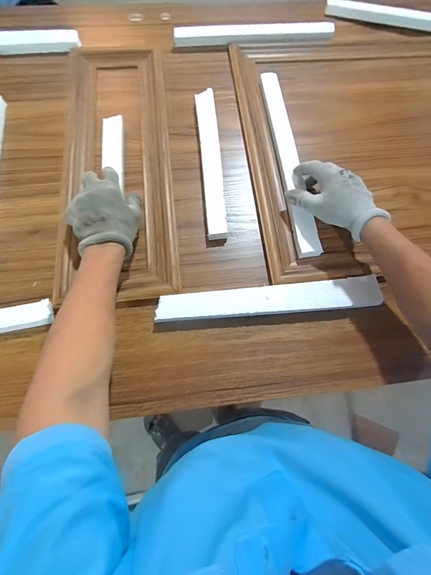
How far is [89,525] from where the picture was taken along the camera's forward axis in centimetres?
21.4

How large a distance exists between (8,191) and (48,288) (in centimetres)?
19.4

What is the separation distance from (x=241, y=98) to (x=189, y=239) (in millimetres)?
306

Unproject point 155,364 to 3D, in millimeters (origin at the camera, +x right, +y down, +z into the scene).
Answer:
(-82, 106, 416)

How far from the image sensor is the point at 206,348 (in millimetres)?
421

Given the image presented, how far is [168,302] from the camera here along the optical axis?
16.67 inches

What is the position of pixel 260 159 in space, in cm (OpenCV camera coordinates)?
(7.9, -22.3, 51.7)

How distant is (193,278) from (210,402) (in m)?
0.176

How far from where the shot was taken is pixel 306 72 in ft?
1.942

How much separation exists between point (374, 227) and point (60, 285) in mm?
436

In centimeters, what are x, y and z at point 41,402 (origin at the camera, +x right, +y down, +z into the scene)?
(-16.0, 10.5, 28.1)

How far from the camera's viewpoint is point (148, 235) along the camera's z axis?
47.2 cm

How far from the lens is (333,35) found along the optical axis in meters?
0.617

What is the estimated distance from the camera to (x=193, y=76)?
0.582 m

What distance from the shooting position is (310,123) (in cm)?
57.0

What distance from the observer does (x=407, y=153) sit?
529mm

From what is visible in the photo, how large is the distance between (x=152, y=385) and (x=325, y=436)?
221 mm

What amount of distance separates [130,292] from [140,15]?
650 millimetres

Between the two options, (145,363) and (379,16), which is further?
(379,16)

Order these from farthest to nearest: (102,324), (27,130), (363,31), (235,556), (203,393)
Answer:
1. (363,31)
2. (27,130)
3. (203,393)
4. (102,324)
5. (235,556)

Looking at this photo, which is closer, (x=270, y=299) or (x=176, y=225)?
(x=270, y=299)

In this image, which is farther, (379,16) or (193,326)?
(379,16)

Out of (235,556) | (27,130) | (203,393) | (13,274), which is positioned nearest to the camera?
(235,556)
